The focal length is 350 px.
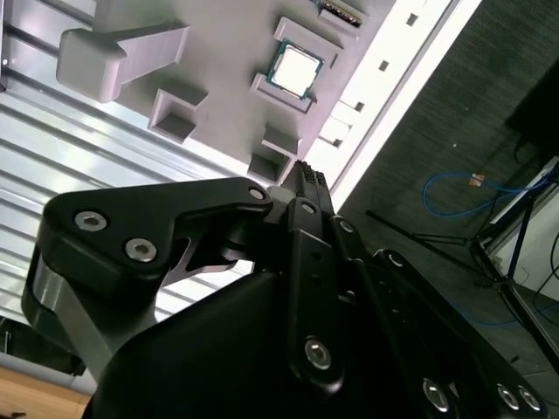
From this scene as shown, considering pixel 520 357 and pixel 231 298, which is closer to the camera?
pixel 231 298

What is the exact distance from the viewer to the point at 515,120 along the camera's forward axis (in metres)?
1.132

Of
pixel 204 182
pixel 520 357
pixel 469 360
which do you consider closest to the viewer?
pixel 469 360

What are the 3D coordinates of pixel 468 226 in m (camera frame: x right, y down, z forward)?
(0.750, 0.075, 1.355)

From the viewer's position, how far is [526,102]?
3.609 ft

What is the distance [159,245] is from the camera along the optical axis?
0.079 meters

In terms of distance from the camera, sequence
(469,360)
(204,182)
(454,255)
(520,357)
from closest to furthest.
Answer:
(469,360) < (204,182) < (454,255) < (520,357)

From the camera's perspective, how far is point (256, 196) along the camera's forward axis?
0.117 metres

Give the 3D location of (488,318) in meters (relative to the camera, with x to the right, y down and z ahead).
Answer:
(0.983, 0.519, 1.601)

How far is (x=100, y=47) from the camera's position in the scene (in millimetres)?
171

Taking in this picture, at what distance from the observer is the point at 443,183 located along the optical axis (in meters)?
1.275

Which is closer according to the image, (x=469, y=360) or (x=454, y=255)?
(x=469, y=360)

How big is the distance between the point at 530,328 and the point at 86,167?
1.125m

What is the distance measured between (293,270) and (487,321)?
1893mm

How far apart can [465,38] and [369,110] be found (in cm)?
94.3

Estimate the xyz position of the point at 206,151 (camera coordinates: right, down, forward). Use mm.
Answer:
(-74, -57, 352)

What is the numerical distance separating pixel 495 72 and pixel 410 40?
100.0 centimetres

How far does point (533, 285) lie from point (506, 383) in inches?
62.22

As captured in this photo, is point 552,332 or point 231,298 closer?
point 231,298

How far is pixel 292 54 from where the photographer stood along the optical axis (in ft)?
0.921

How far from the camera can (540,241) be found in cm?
122.2

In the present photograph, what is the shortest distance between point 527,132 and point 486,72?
0.266m

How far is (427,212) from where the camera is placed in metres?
1.341
